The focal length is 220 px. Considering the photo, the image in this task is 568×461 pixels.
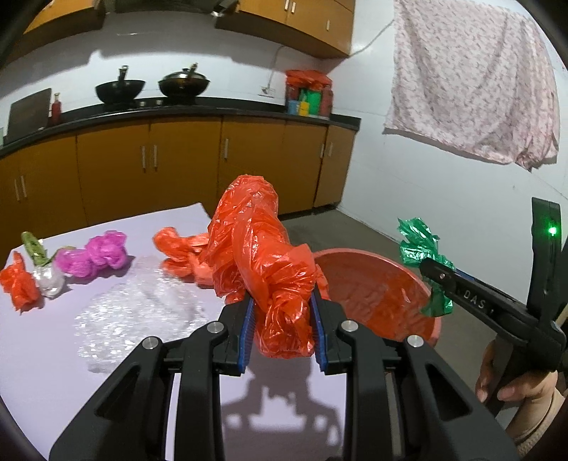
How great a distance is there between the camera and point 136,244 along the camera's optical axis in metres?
0.346

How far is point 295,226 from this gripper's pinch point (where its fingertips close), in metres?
1.445

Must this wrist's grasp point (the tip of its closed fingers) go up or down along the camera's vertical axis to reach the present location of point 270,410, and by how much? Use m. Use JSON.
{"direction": "down", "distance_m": 0.136}

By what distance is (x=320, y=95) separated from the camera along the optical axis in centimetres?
161.4

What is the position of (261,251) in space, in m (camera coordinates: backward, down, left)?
(-0.103, 0.010, 0.010)

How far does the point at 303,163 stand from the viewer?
145.7 cm

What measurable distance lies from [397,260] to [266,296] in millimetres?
1476

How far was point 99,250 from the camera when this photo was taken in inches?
9.65

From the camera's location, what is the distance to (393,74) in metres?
1.206

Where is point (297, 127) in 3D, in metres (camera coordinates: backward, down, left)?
(-1.289, -0.655, -0.089)

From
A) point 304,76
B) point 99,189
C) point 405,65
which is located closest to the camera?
point 99,189

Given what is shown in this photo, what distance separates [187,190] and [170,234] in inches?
34.40

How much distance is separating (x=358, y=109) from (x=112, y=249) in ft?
6.196

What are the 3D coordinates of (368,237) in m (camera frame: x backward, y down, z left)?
(-1.590, 0.054, -0.651)

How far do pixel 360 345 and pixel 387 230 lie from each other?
1.756 m

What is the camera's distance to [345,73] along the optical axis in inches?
60.19

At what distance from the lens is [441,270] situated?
0.529 ft

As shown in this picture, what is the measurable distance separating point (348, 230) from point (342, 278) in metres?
1.254

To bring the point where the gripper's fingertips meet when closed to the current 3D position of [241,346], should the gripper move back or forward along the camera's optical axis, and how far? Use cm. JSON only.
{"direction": "back", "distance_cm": 6.3}

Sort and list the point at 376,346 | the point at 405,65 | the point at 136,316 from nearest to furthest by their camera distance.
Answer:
the point at 376,346
the point at 136,316
the point at 405,65

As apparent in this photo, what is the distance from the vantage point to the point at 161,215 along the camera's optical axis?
453mm

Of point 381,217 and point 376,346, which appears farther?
point 381,217

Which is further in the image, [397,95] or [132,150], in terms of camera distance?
[397,95]

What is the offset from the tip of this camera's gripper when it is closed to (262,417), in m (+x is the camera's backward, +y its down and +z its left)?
(-0.017, 0.140, 0.020)

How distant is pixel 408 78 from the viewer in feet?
3.663

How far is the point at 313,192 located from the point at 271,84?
1012 mm

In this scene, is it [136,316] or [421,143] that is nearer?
[136,316]
